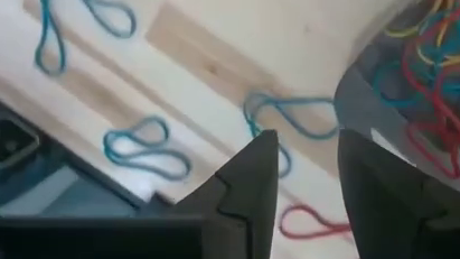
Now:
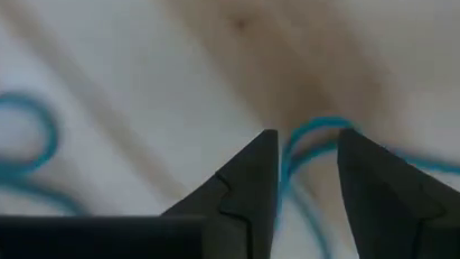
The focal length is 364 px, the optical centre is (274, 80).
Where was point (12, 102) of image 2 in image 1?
[152, 122]
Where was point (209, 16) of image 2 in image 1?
[203, 72]
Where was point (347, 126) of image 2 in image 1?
[267, 96]
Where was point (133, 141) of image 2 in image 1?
[195, 125]
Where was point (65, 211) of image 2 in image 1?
[181, 161]
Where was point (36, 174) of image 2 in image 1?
[167, 148]
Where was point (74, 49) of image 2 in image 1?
[166, 97]
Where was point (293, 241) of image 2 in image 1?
hidden
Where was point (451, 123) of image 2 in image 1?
[307, 83]
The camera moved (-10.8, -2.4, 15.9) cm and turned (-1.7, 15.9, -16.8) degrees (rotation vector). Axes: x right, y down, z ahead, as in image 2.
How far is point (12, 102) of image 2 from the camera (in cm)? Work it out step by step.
In image 1: (152, 122)
Lens distortion: small
With the camera's turn undone = (152, 122) rotated by (1.7, -15.9, 16.8) degrees = (19, 58)
Shift in y = 58 - 102 = -44 px
Pixels from centre = 58 - 80 = -22 px
Depth = (focal length · move down - pixels from centre · move ahead) / shift = (364 · (-2.4) - (-22) · 15.9) / (-44) = (-873.6 - (-349.8)) / (-44) = -523.8 / (-44) = 11.9 cm
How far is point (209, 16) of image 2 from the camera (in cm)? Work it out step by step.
In image 1: (203, 72)
Lens distortion: small
With the camera's turn undone = (203, 72) rotated by (1.7, -15.9, 16.8) degrees = (98, 22)
Shift in x = 98 - 209 = -111 px
Pixels from centre = 98 - 274 = -176 px
Depth = (focal length · move right - pixels from centre · move ahead) / shift = (364 · (-10.8) - (-176) · 15.9) / (-111) = (-3931.2 - (-2798.4)) / (-111) = -1132.8 / (-111) = 10.2 cm
